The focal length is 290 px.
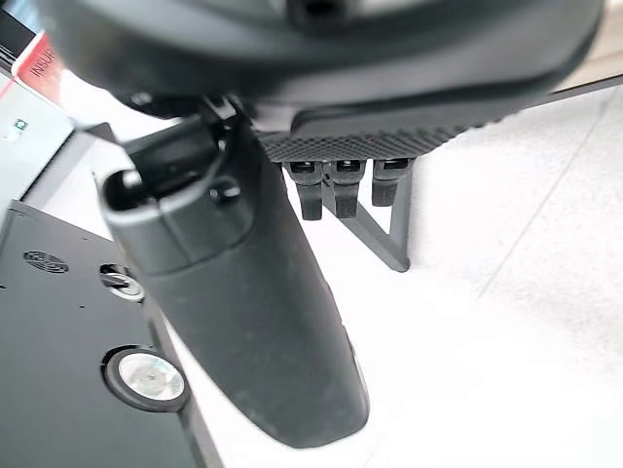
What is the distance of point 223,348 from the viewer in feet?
0.199

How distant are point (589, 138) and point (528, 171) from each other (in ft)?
0.277

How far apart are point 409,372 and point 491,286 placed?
0.171 m

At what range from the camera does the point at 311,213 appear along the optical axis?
0.572 feet

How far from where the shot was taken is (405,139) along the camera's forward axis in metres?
0.078

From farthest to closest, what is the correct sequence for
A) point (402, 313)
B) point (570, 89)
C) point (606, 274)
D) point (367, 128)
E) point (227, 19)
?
point (402, 313) > point (606, 274) > point (570, 89) > point (367, 128) > point (227, 19)

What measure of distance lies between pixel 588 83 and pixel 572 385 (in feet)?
1.156

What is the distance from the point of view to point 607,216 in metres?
0.372

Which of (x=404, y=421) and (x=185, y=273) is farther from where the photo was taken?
(x=404, y=421)

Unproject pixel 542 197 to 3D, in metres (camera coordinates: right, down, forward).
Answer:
(0.338, -0.062, 0.427)

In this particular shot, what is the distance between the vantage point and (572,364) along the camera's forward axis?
0.336 metres

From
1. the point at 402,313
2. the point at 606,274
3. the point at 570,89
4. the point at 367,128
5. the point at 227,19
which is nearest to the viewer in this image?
the point at 227,19

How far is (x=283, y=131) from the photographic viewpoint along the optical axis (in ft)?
0.213

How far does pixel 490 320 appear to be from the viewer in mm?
401

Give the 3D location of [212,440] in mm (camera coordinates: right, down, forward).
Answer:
(-190, 393, 580)

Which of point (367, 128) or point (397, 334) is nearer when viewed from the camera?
point (367, 128)

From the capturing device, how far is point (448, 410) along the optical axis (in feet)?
1.270

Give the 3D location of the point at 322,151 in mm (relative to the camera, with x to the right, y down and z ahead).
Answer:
(4, -27, 89)

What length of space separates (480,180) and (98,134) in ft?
1.836

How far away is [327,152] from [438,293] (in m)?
0.428

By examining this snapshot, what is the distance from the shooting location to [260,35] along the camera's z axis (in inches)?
1.60

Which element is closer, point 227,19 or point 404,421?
point 227,19

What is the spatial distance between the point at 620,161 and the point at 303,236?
1.759ft
